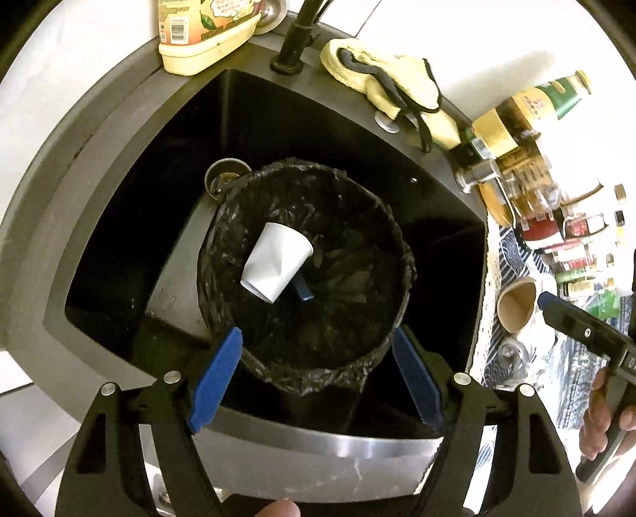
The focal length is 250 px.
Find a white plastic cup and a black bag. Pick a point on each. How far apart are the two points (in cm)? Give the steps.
White plastic cup: pixel (281, 250), depth: about 29.9 cm
Black bag: pixel (301, 347), depth: about 29.3 cm
Offset across the image: about 12.3 cm
Depth offset = 29.9 - 29.3 = 0.6 cm
Total distance = sqrt(offset across the image^2 + depth offset^2) = sqrt(12.3^2 + 0.6^2) = 12.3 cm
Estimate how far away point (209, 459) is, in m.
0.132
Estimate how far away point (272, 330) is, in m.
0.297
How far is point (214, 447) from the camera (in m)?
0.137
